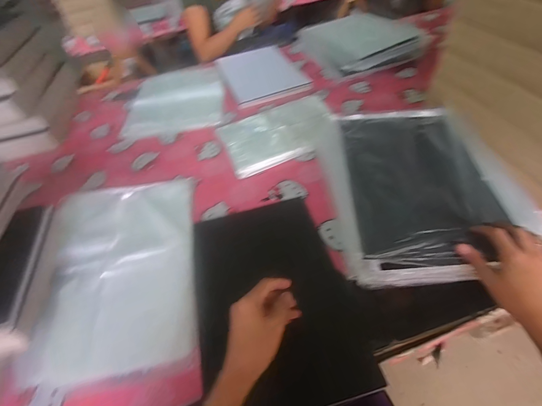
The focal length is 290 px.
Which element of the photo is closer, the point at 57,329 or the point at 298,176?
the point at 57,329

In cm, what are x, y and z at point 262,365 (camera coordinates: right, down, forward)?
(-1.1, 19.5, 34.7)

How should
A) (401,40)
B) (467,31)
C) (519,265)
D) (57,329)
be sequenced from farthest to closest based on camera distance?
(401,40)
(467,31)
(57,329)
(519,265)

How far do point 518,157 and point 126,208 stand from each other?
0.833 metres

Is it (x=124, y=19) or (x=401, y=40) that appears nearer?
(x=401, y=40)

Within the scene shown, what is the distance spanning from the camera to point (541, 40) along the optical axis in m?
0.495

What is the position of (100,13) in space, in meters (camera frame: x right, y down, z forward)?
(-1.219, -1.358, 2.066)

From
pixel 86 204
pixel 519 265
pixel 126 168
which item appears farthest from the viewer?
pixel 126 168

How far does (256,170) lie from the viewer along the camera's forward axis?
72.2cm

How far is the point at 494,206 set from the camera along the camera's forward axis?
1.633ft

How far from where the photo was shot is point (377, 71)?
100.2 centimetres

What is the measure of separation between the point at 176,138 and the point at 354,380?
2.546 ft

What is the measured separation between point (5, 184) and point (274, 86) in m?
0.783

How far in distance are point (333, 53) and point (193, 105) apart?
1.824ft

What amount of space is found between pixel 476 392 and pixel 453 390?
0.084 m

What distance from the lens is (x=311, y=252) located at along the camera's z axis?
633 millimetres

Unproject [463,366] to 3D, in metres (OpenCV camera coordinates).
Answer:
(0.768, 0.651, 1.149)

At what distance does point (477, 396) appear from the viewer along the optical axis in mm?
1090

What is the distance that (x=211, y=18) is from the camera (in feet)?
4.267

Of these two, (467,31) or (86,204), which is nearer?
(467,31)

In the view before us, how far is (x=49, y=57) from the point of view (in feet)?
3.519

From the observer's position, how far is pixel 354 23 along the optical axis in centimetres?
101.5

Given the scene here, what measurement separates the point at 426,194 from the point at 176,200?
52.5 centimetres
